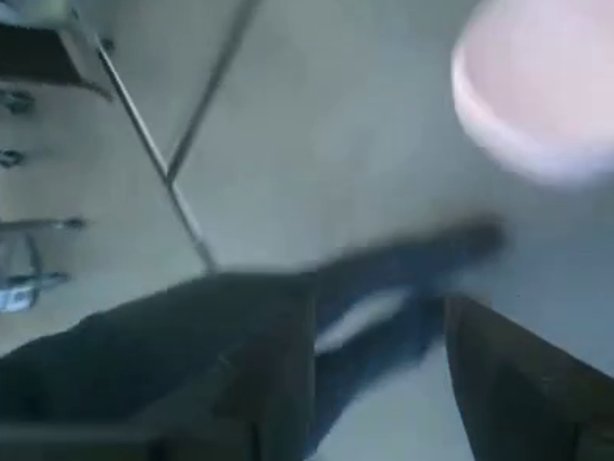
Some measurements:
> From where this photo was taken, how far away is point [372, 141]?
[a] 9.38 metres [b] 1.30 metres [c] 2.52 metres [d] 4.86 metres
[b] 1.30 metres
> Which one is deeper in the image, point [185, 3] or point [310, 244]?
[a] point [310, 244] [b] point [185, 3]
[b] point [185, 3]
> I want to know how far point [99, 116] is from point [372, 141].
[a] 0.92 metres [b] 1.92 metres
[b] 1.92 metres
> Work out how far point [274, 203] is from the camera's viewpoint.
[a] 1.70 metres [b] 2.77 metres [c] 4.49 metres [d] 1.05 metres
[a] 1.70 metres
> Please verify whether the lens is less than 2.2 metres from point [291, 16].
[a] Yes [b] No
[a] Yes
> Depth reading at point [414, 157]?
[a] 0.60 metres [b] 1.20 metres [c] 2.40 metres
[b] 1.20 metres
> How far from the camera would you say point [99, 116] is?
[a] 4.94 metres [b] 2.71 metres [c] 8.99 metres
[b] 2.71 metres
